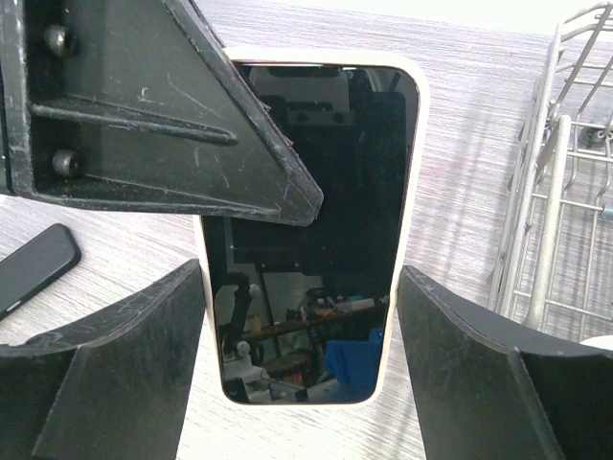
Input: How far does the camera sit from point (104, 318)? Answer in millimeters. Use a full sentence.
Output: The camera sees point (104, 318) at a depth of 89 mm.
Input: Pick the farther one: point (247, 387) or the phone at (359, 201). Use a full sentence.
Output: Out of point (247, 387) and the phone at (359, 201), the one further from the camera is point (247, 387).
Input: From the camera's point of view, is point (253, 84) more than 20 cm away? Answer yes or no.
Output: No.
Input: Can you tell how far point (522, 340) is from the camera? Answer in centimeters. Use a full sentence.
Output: The estimated depth of point (522, 340) from the camera is 7 cm.
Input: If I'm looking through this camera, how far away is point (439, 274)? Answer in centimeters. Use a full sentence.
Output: Seen from the camera, point (439, 274) lies at a depth of 40 cm.
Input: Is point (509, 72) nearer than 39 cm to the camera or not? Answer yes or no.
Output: No.
